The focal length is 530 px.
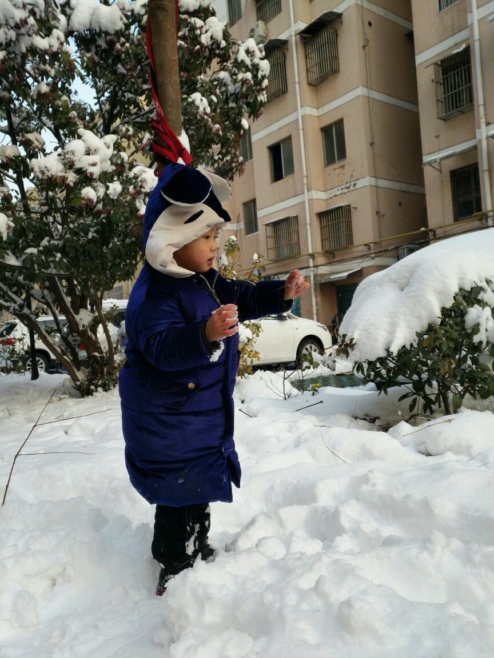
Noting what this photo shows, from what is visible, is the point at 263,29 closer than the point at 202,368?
No

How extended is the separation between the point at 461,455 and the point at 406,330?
0.89m

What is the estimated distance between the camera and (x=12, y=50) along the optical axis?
5.18 meters

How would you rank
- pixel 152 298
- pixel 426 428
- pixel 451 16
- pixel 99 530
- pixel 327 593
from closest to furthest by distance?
pixel 327 593 → pixel 152 298 → pixel 99 530 → pixel 426 428 → pixel 451 16

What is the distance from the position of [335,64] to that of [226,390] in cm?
1726

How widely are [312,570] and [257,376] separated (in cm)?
500

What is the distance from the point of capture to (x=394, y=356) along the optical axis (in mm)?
3520

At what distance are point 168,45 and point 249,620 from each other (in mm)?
3226

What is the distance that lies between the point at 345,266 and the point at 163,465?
1546 centimetres

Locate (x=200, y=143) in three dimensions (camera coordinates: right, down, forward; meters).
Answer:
(-0.58, -2.32, 6.68)

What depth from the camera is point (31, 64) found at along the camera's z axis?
5.37 m

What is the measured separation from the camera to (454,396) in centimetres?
348

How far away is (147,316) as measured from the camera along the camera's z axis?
178cm

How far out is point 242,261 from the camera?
24.5m

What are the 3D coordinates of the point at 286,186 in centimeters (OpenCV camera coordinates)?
(132, -481, 1800)

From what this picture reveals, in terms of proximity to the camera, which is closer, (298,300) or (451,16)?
(451,16)

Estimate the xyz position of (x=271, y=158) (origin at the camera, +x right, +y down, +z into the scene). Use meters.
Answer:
(0.86, -6.04, 18.91)

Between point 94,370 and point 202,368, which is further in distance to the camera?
point 94,370

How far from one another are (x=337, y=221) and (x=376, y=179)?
1.73m

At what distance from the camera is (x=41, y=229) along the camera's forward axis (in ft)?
17.2

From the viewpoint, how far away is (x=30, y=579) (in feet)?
6.48

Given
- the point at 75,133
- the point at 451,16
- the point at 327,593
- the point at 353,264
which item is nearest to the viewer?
the point at 327,593

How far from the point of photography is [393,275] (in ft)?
12.5
